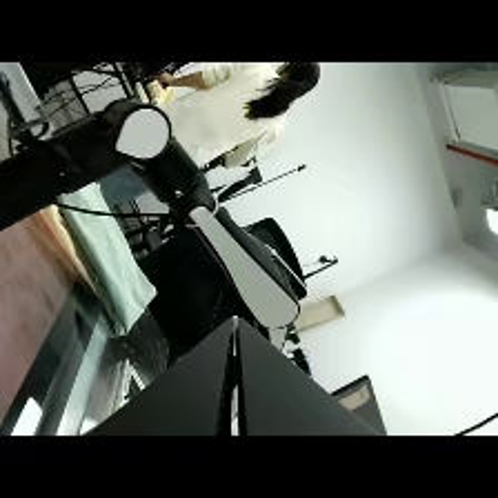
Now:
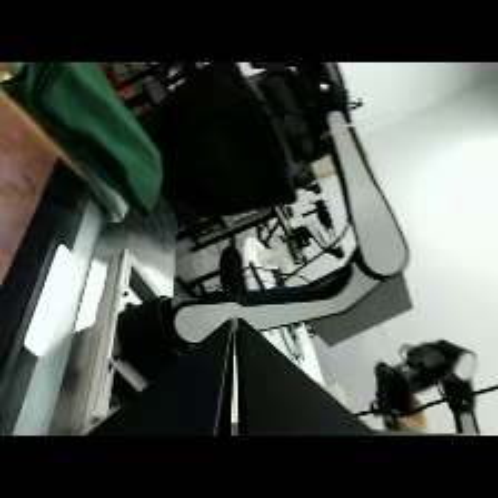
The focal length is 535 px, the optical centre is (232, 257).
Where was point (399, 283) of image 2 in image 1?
[377, 420]
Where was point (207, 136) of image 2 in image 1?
[196, 277]
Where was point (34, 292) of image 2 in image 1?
[56, 377]
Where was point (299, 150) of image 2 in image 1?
hidden
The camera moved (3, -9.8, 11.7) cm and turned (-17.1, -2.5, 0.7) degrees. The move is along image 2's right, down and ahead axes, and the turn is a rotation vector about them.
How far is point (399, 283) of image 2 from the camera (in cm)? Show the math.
Match in image 1: (377, 420)
Lens distortion: small
Without the rotation = (377, 420) rotated by (17.1, 2.5, -0.7) degrees = (397, 255)
Parallax in y = 255 - 283 = -28 px
Pixels from centre = 255 - 257 = -2 px
Depth = (focal length * move down - pixels from centre * move ahead) / parallax = (535 * (-9.8) - (-2) * 11.7) / (-28) = (-5243 - (-23.4)) / (-28) = -5219.6 / (-28) = 186.4 cm
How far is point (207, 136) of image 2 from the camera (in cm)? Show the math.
Match in image 1: (196, 277)
Lens distortion: small
Without the rotation = (196, 277) rotated by (17.1, 2.5, -0.7) degrees = (218, 114)
Parallax in y = 114 - 136 = -22 px
Pixels from centre = 114 - 257 = -143 px
Depth = (focal length * move down - pixels from centre * move ahead) / parallax = (535 * (-9.8) - (-143) * 11.7) / (-22) = (-5243 - (-1673.1)) / (-22) = -3569.9 / (-22) = 162.3 cm
